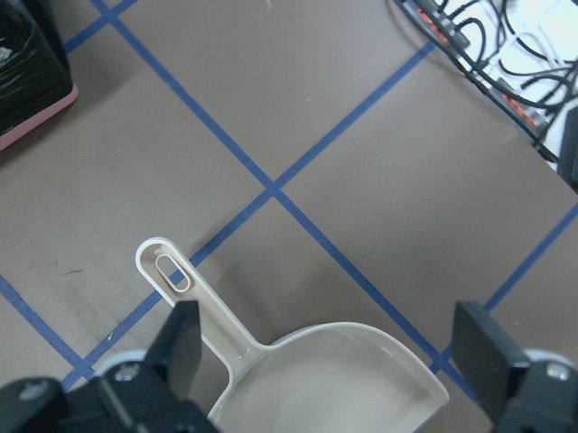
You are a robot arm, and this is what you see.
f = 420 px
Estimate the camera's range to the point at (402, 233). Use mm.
It's roughly 444 millimeters from the lens.

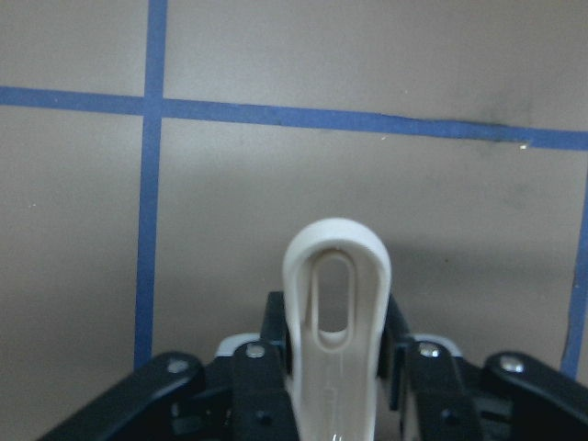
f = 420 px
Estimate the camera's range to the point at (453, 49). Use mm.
It's roughly 224 millimeters from the lens.

